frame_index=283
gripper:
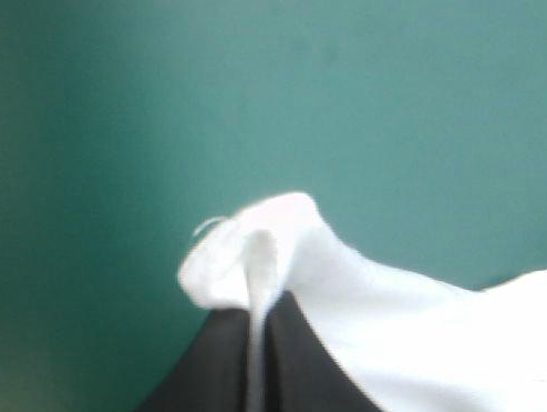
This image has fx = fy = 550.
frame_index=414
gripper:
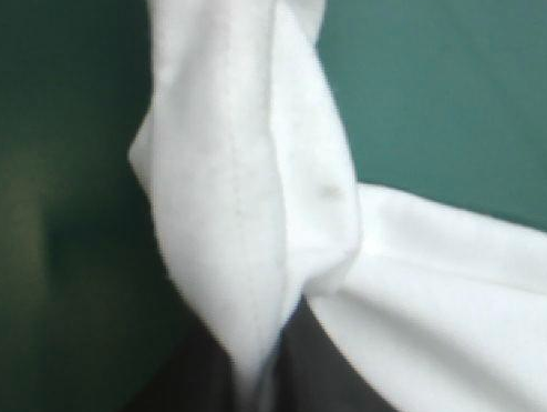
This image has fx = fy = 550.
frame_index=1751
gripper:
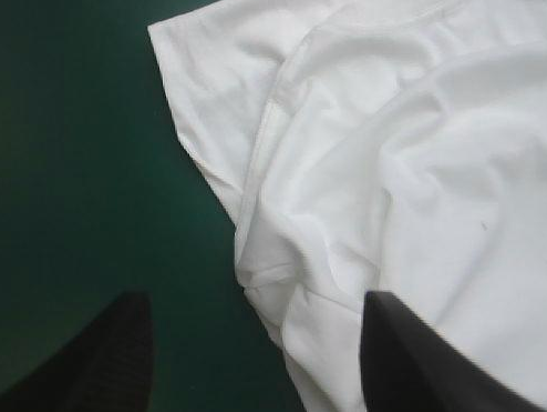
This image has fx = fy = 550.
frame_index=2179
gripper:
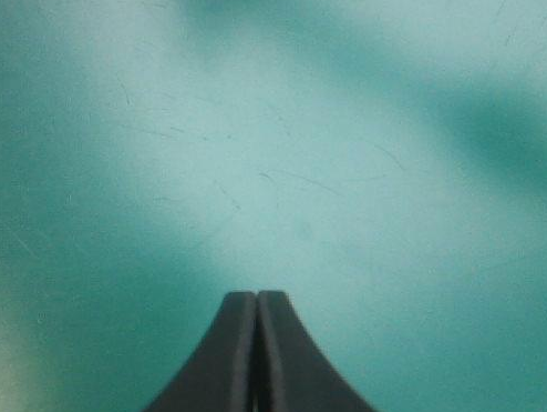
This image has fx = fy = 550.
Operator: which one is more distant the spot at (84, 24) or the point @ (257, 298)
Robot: It's the spot at (84, 24).
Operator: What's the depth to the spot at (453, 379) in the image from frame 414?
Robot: 5.2 inches or so.
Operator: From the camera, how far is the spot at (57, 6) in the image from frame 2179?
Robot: About 12.4 inches from the camera.
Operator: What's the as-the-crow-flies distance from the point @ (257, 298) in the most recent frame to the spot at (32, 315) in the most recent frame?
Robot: Best guess: 9.1 inches.
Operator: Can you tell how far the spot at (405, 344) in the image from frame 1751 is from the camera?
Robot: Approximately 3.7 inches.
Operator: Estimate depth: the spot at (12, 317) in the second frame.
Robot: Looks like 4.9 inches.
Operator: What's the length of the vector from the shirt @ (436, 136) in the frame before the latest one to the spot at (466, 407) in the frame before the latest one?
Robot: Around 11.4 inches, point to point.
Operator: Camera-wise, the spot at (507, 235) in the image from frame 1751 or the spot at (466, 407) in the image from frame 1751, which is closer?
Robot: the spot at (466, 407) in the image from frame 1751
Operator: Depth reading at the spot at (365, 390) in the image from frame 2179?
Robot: Somewhere near 12.8 inches.
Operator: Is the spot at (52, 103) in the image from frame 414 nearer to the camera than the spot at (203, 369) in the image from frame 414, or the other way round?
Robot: The spot at (203, 369) in the image from frame 414 is nearer the lens.
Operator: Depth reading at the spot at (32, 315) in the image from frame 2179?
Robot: About 11.8 inches from the camera.
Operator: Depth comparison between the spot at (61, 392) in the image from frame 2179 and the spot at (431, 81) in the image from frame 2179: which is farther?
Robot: The spot at (431, 81) in the image from frame 2179 is deeper.
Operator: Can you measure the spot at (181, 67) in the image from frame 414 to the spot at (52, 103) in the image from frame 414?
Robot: They're about 1.2 inches apart.
